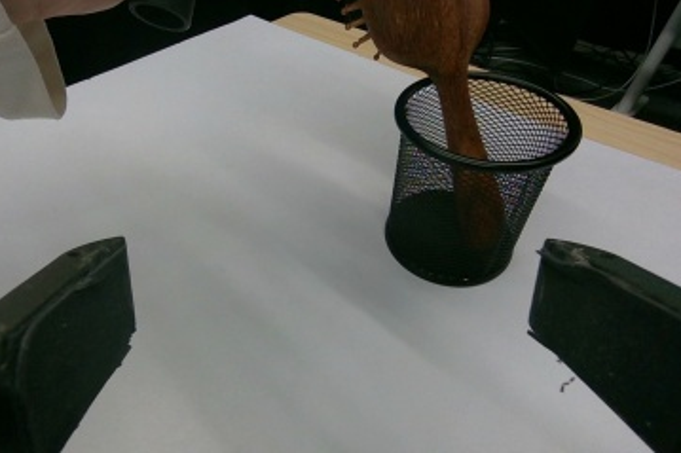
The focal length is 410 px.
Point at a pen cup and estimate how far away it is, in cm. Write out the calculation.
Pixel: (530, 126)
Edges: (404, 266), (511, 80)
Size in pixels = √((511 − 404)² + (266 − 80)²) = 215 px
Actual size ≈ 12.4 cm
Depth = focal length × actual size ÷ size in pixels = 410 × 12.4 ÷ 215 = 23.6 cm
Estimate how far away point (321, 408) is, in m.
0.209
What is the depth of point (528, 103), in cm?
22.7
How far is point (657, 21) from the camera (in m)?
1.349
